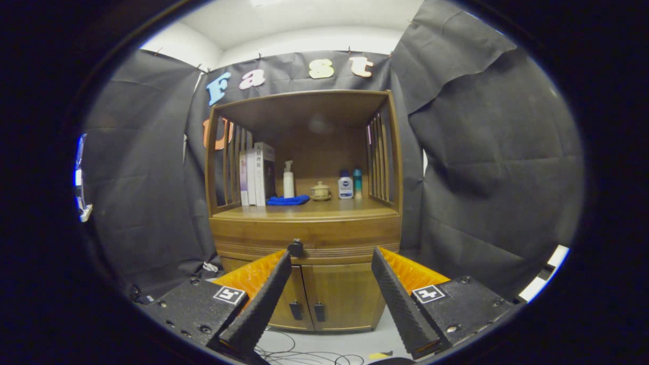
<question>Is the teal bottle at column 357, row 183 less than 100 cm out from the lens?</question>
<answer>Yes.</answer>
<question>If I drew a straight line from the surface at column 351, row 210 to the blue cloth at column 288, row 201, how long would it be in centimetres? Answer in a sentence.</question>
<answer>They're about 24.2 cm apart.</answer>
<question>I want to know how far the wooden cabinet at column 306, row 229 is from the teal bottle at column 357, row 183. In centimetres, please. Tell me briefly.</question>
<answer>Best guess: 38.9 cm.</answer>
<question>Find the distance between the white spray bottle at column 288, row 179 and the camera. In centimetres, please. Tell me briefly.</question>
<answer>Maybe 70.1 cm.</answer>
